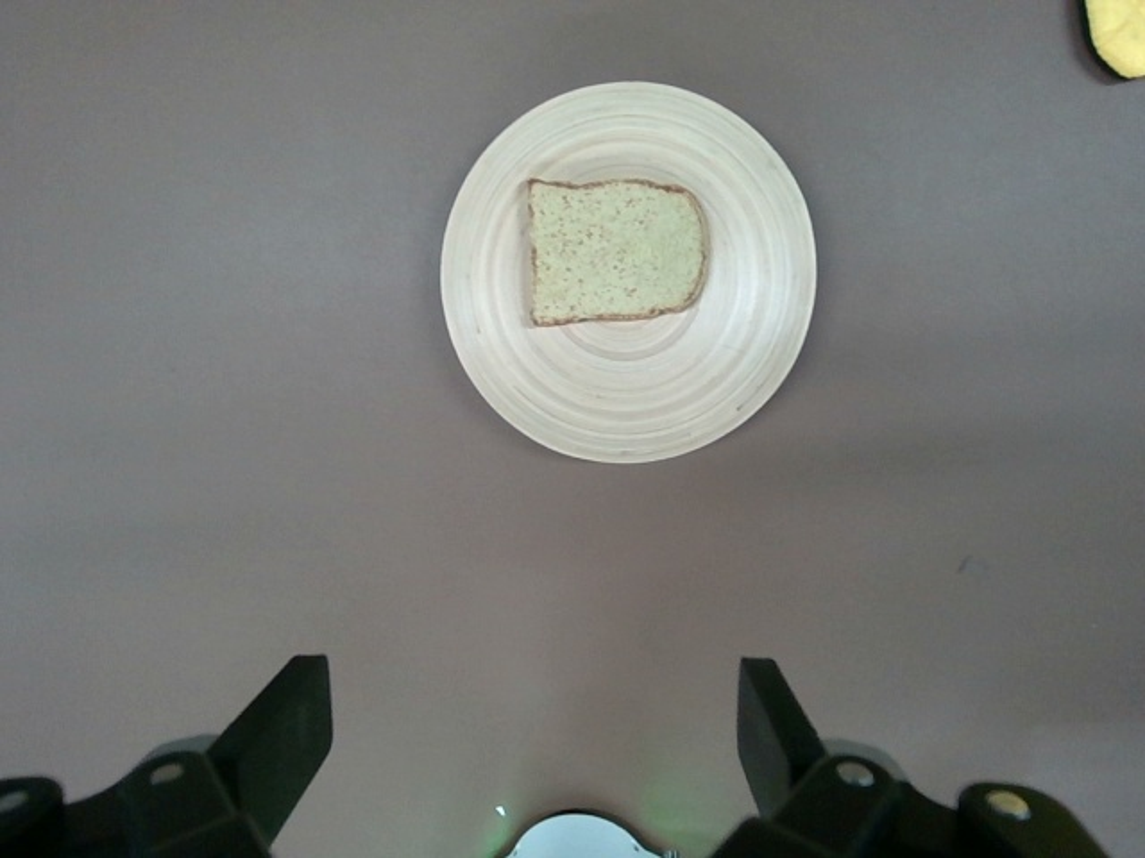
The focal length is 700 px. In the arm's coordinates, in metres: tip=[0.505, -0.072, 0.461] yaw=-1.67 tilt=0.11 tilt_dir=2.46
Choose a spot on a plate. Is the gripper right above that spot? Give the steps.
Plate: pixel (627, 401)
Spot straight below the gripper: (597, 417)
Gap right in the picture: about 0.025 m
Gap up in the picture: about 0.013 m
Picture right, in the arm's axes = (cos(yaw), sin(yaw)) = (cos(-1.67), sin(-1.67)) = (-0.099, -0.995)
Picture up, in the arm's axes = (-sin(yaw), cos(yaw)) = (0.995, -0.099)
Move = gap right * picture right + gap up * picture up = 0.025 * (-0.099, -0.995) + 0.013 * (0.995, -0.099) = (0.010, -0.026) m
Goal = tip + move = (0.505, -0.072) + (0.010, -0.026) = (0.515, -0.098) m
Distance to move = sqrt(0.010^2 + (-0.026)^2) = 0.028 m
Lined up (within 0.02 m)? 0.028 >= 0.02, so no
